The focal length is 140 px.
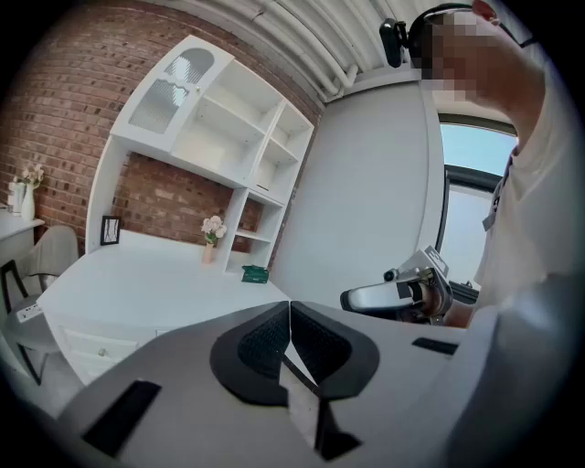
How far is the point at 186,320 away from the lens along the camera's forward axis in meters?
0.336

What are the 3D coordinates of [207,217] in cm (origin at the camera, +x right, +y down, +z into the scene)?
(-57.7, -11.1, 86.4)

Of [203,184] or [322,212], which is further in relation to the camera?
[322,212]

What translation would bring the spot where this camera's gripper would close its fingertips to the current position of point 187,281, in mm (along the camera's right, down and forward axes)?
(-476, 170, 414)

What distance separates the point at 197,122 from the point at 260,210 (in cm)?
77.1

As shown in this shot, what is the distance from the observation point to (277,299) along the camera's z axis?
0.685 m

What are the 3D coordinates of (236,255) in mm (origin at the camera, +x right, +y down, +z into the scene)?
(-416, 171, 1004)

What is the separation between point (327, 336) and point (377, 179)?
109.9 centimetres

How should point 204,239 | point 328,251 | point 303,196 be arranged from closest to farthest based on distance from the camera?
point 204,239
point 328,251
point 303,196

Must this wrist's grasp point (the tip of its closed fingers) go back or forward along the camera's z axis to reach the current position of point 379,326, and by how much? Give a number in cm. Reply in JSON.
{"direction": "back", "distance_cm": 5.0}

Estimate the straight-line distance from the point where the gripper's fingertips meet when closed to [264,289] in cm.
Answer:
71.7

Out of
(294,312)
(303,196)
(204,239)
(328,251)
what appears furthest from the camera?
(303,196)

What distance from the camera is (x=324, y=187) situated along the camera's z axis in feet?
3.773

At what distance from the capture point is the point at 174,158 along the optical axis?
1.561 feet

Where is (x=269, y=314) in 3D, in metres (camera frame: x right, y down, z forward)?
(-0.014, 0.055, 0.084)

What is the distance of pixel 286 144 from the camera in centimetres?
103.2

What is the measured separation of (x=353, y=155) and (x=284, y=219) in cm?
85.2

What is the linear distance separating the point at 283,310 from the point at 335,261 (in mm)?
955

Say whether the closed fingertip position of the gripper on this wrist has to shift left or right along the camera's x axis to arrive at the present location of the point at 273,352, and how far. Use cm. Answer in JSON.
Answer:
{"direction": "left", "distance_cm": 2.0}

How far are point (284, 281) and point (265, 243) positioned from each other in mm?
502

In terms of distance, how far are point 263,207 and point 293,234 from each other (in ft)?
1.214

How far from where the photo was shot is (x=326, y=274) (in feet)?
3.290

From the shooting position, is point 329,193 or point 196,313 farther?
point 329,193

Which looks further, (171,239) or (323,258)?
(323,258)

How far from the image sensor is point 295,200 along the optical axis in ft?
4.410

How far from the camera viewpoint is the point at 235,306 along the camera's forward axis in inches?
19.92

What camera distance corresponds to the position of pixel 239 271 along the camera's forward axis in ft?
2.726
